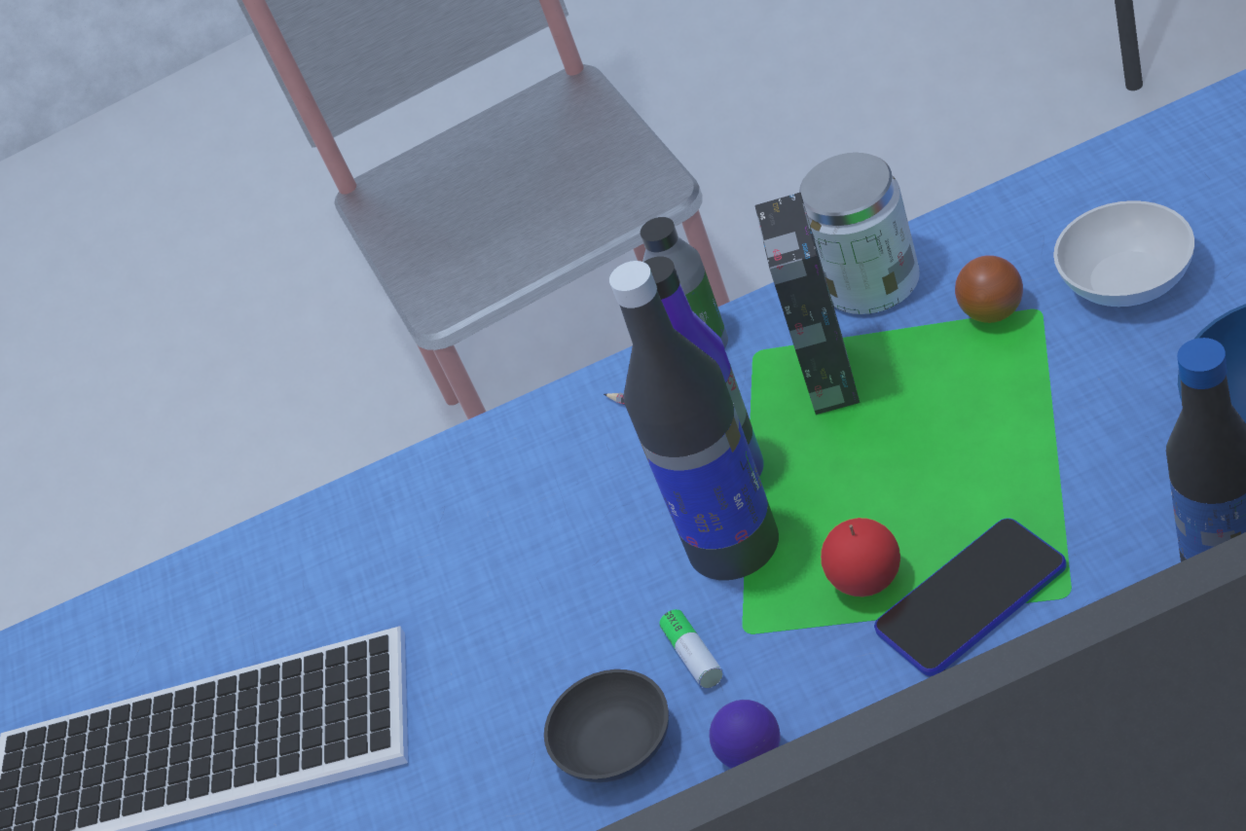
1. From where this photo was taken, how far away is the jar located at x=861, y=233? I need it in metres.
The distance from the camera to the jar located at x=861, y=233 is 1.65 m.
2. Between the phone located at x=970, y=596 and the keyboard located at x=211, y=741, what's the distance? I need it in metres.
The 3D distance between the phone located at x=970, y=596 and the keyboard located at x=211, y=741 comes to 0.61 m.
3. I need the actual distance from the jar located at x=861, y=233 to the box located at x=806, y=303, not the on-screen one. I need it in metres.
The box located at x=806, y=303 lies at a distance from the jar located at x=861, y=233 of about 0.12 m.
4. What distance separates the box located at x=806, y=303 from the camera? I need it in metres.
The range from the camera to the box located at x=806, y=303 is 1.57 m.
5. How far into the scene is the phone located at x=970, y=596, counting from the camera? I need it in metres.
The phone located at x=970, y=596 has a depth from the camera of 1.47 m.
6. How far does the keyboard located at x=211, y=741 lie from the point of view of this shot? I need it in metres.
The distance between the lens and the keyboard located at x=211, y=741 is 1.58 m.
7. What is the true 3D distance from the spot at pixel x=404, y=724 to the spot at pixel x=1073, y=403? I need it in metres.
The segment joining the spot at pixel x=404, y=724 and the spot at pixel x=1073, y=403 has a length of 0.59 m.
